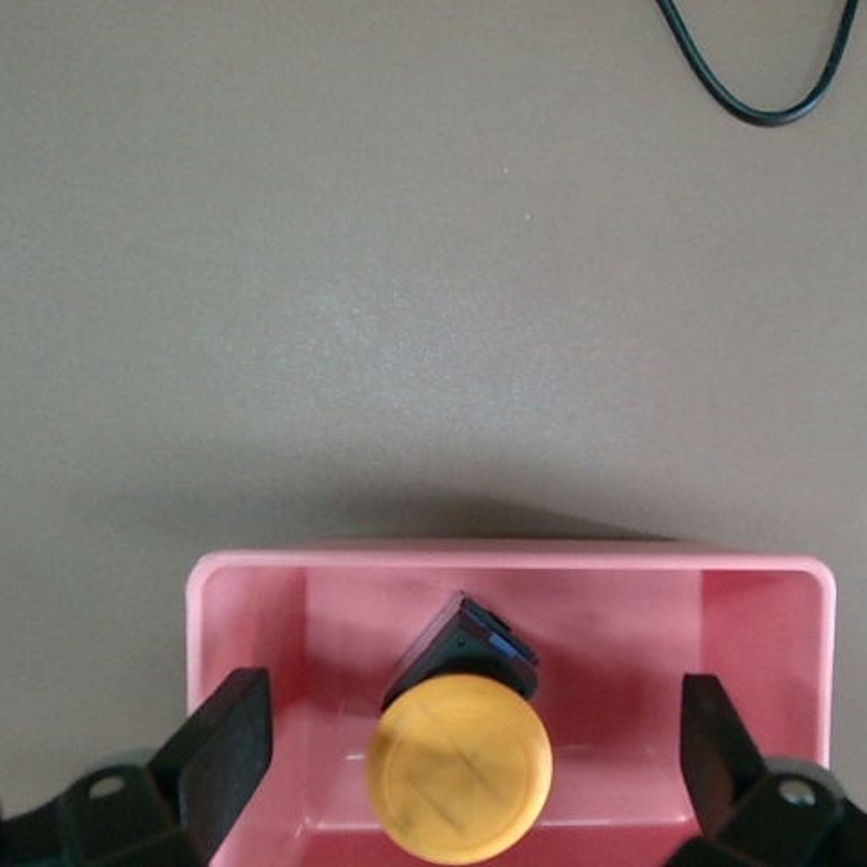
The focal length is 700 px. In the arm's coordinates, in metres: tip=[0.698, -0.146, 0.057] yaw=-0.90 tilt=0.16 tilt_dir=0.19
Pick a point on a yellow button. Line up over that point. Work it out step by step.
Yellow button: at (461, 750)
Spot straight below the gripper: (482, 690)
Error right in the picture ~ -0.004 m
Error up in the picture ~ -0.005 m
Picture right, in the arm's axes = (cos(yaw), sin(yaw)) = (cos(-0.90), sin(-0.90)) = (0.622, -0.783)
Picture up, in the arm's axes = (-sin(yaw), cos(yaw)) = (0.783, 0.622)
Move = error right * picture right + error up * picture up = -0.004 * (0.622, -0.783) + (-0.005) * (0.783, 0.622) = (-0.006, 0.000) m
Target = tip + move = (0.698, -0.146) + (-0.006, 0.000) = (0.692, -0.146) m
Distance to move = sqrt((-0.006)**2 + 0.000**2) = 0.006 m
Lined up already (within 0.02 m)? 0.006 < 0.02, so yes
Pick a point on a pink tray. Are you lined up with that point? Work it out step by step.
Pink tray: at (618, 618)
Spot straight below the gripper: (482, 690)
Error right in the picture ~ 0.046 m
Error up in the picture ~ 0.002 m
Picture right, in the arm's axes = (cos(yaw), sin(yaw)) = (cos(-0.90), sin(-0.90)) = (0.622, -0.783)
Picture up, in the arm's axes = (-sin(yaw), cos(yaw)) = (0.783, 0.622)
Move = error right * picture right + error up * picture up = 0.046 * (0.622, -0.783) + 0.002 * (0.783, 0.622) = (0.030, -0.035) m
Target = tip + move = (0.698, -0.146) + (0.030, -0.035) = (0.728, -0.181) m
Distance to move = sqrt(0.030**2 + (-0.035)**2) = 0.046 m
Lined up (within 0.02 m)? 0.046 >= 0.02, so no
